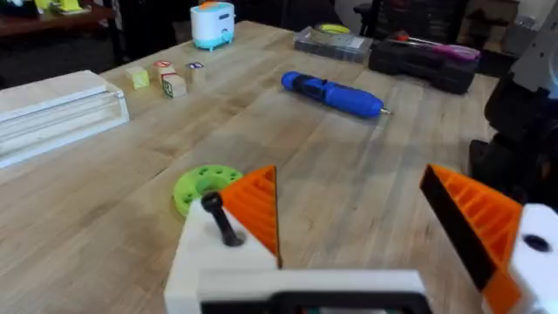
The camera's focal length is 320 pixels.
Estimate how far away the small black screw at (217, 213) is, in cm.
13.6
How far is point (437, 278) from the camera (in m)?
0.329
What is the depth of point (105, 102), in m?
0.489
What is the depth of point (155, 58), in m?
0.728
